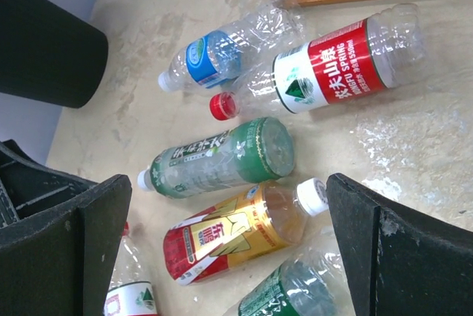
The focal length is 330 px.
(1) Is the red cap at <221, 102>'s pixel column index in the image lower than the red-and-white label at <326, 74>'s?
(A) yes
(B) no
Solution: A
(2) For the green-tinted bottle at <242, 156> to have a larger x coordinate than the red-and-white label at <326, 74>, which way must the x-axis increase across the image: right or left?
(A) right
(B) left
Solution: B
